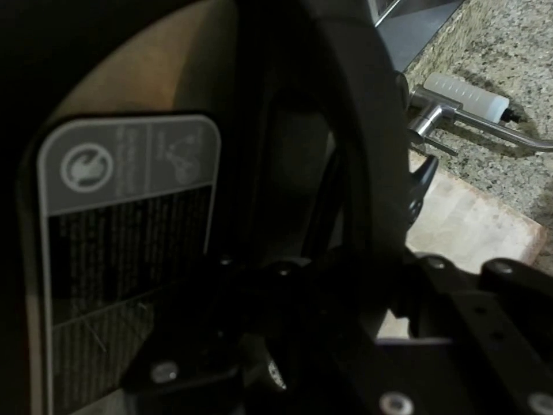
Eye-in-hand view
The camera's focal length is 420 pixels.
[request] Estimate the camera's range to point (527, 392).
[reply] Roughly 7.1 centimeters.
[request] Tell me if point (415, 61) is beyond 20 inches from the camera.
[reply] yes
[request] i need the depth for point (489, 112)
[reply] Point (489, 112) sits about 85.1 centimeters away.
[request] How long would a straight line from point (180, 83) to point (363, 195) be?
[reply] Close to 6.1 centimeters.
